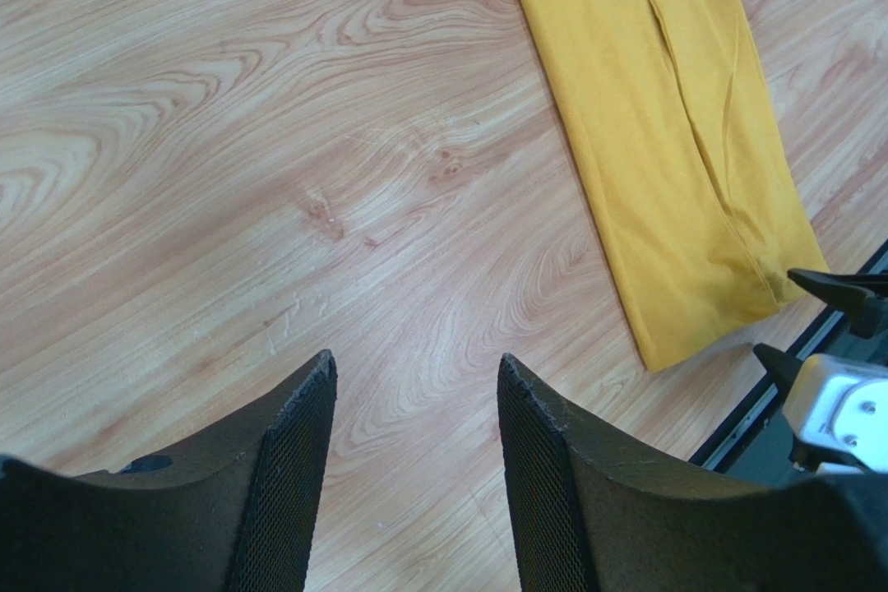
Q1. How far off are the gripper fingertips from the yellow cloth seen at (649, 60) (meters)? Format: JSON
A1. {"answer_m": 0.378}

